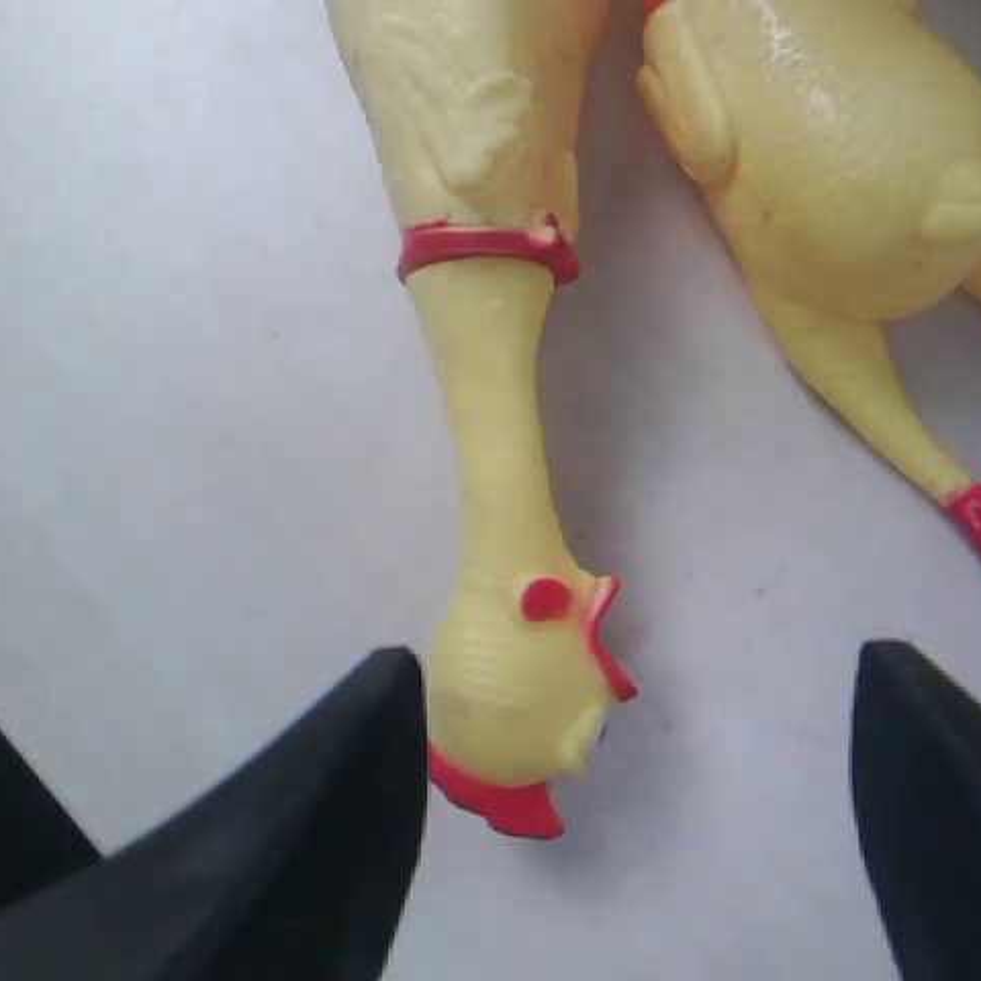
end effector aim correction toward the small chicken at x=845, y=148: 5.7 cm right and 5.3 cm up
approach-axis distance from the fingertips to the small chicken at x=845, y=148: 17.9 cm
